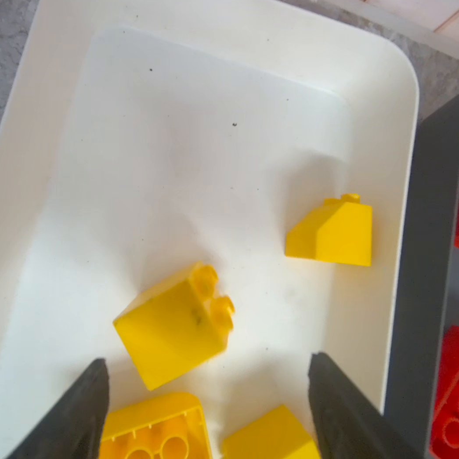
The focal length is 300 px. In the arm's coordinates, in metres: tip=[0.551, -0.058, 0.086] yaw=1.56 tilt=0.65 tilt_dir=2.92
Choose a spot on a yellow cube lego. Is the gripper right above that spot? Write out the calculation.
Yellow cube lego: at (175, 324)
Spot straight below the gripper: (193, 343)
Offset right in the image ≈ -0.008 m
Offset up in the image ≈ 0.007 m
Image right, in the arm's axes = (cos(yaw), sin(yaw)) = (cos(1.56), sin(1.56)) = (0.011, 1.000)
Image up, in the arm's axes = (-sin(yaw), cos(yaw)) = (-1.000, 0.011)
Move = offset right × image right + offset up × image up = -0.008 × (0.011, 1.000) + 0.007 × (-1.000, 0.011) = (-0.007, -0.008) m
New position = tip + move = (0.551, -0.058) + (-0.007, -0.008) = (0.544, -0.066) m
Length of the move = √((-0.007)² + (-0.008)²) = 0.011 m
Lined up (within 0.02 m)? 0.011 < 0.02, so yes
